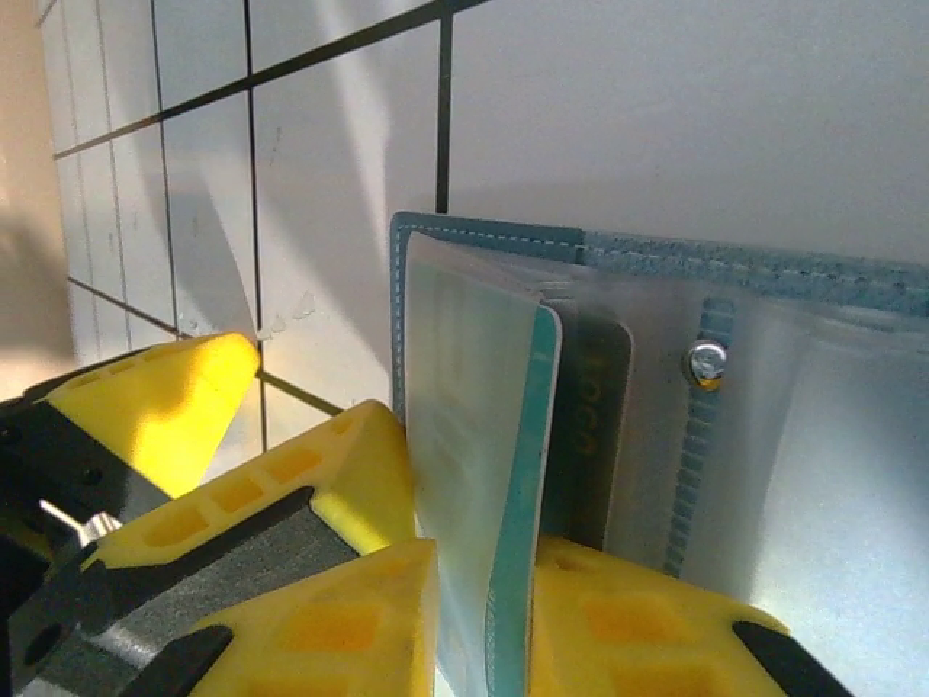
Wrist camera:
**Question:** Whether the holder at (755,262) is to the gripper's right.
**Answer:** Yes.

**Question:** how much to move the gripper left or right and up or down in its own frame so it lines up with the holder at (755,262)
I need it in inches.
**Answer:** In the gripper's own frame, pointing the fingers straight at the holder at (755,262) calls for a shift of 1.5 in to the right and 1.9 in up.

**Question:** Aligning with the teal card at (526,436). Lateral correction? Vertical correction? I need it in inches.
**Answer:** Lining the jaws up with the teal card at (526,436) requires a translation of 0.3 in to the right and 1.0 in up.

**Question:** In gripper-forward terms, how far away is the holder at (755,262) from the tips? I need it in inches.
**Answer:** Along where the gripper points, the separation between its tips and the holder at (755,262) is 0.3 in.

